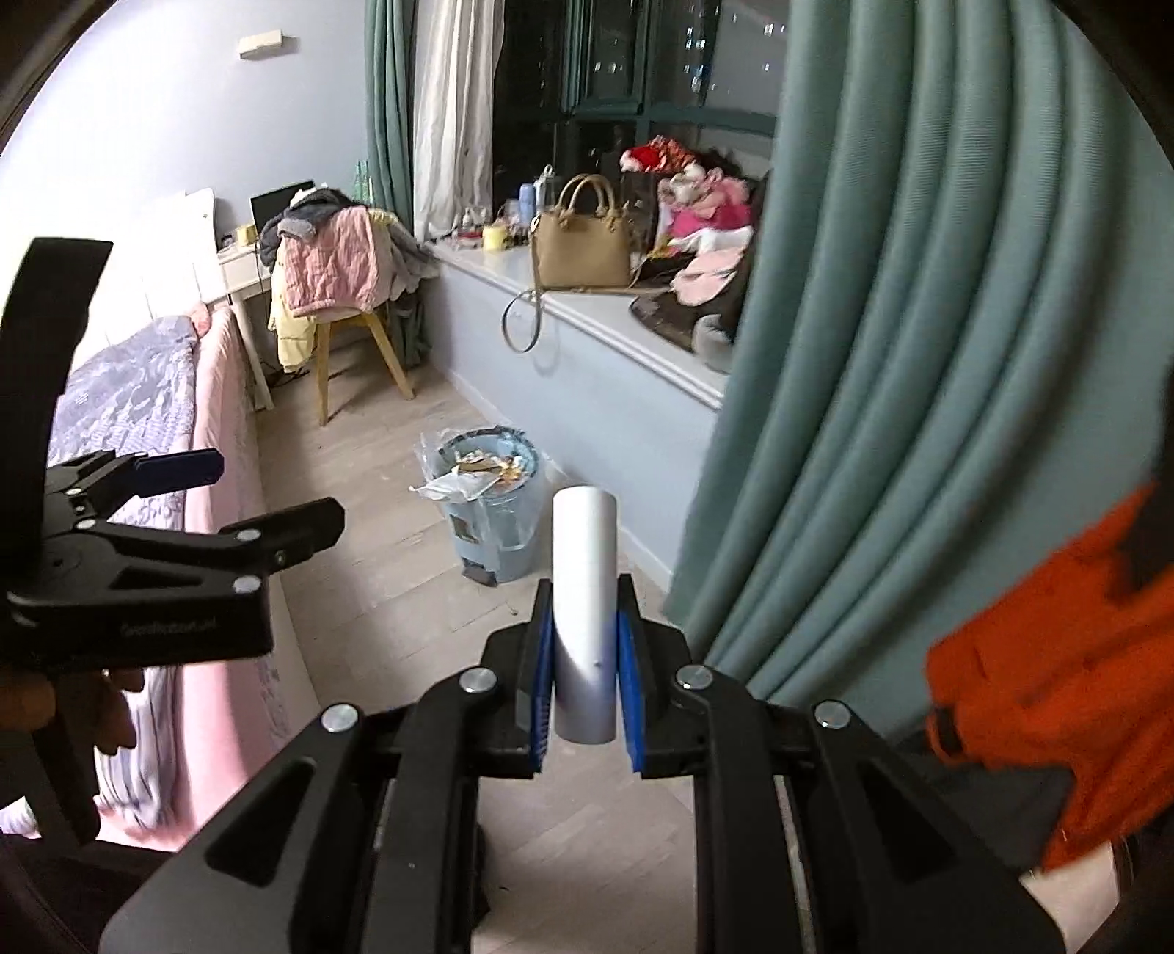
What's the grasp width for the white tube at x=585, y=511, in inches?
Roughly 0.5 inches.
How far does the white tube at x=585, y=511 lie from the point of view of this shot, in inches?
About 4.4 inches from the camera.
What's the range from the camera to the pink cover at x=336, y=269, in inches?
Its depth is about 42.7 inches.
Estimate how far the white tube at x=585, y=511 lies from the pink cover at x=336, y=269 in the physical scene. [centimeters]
Around 139.3 centimeters, point to point.
